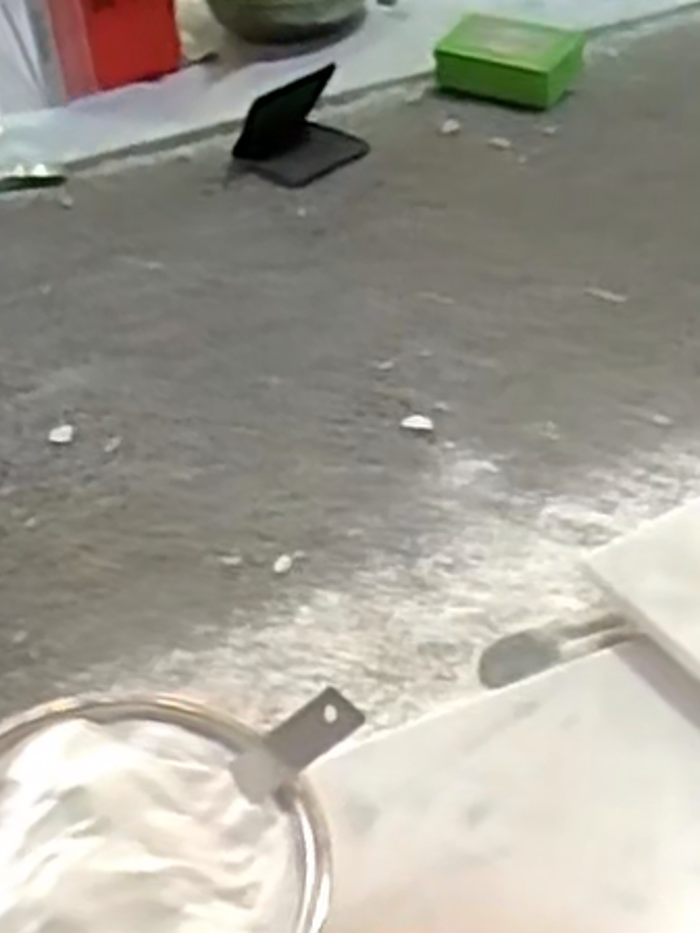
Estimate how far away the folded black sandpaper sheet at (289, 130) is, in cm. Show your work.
Edges: (335, 63), (235, 169)
Actual size ≈ 10.0 cm
Apparent size = √((335 − 235)² + (169 − 63)²) = 146 px
Focal length ≈ 1330 px
Depth = focal length × actual size ÷ apparent size = 1330 × 10.0 ÷ 146 = 91.1 cm
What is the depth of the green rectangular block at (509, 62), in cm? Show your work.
Edges: (434, 46), (577, 74)
Actual size ≈ 10.7 cm
Apparent size = √((577 − 434)² + (74 − 46)²) = 146 px
Depth = focal length × actual size ÷ apparent size = 1330 × 10.7 ÷ 146 = 97.5 cm
